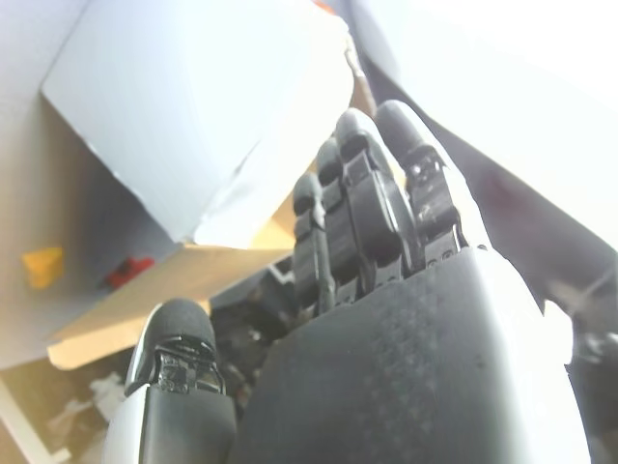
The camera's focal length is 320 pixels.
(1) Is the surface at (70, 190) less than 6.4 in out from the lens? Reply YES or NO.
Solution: NO
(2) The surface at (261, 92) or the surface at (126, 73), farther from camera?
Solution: the surface at (126, 73)
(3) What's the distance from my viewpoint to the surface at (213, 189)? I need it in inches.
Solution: 6.7 in
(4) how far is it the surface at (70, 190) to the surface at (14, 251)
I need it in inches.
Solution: 3.0 in
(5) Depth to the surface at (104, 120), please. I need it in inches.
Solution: 7.7 in
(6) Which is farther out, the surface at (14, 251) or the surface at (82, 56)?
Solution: the surface at (14, 251)
